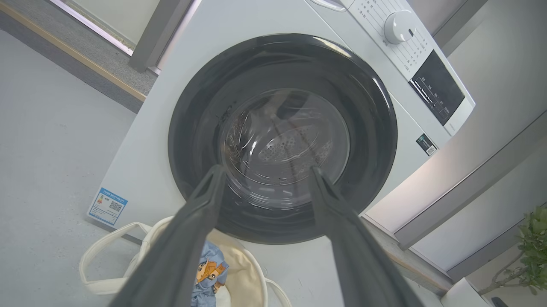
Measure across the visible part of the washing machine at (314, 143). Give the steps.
True size ~ 60.1 cm
Edge pixels: (164, 67), (398, 185)
Size in pixels = sqrt((398 - 164)**2 + (185 - 67)**2) = 262 px
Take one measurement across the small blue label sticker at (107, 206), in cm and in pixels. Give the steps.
True size ~ 6.5 cm
Edge pixels: (95, 200), (120, 213)
Size in pixels = sqrt((120 - 95)**2 + (213 - 200)**2) = 28 px
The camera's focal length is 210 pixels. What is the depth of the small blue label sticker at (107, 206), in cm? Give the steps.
Distance = focal length * true size / size in pixels = 210 * 6.5 / 28 = 48.8 cm
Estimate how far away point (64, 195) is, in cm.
55.1
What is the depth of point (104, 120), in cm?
87.5
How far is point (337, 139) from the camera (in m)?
0.486
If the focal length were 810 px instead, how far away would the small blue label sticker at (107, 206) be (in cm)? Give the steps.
Distance = focal length * true size / size in pixels = 810 * 6.5 / 28 = 188.0 cm
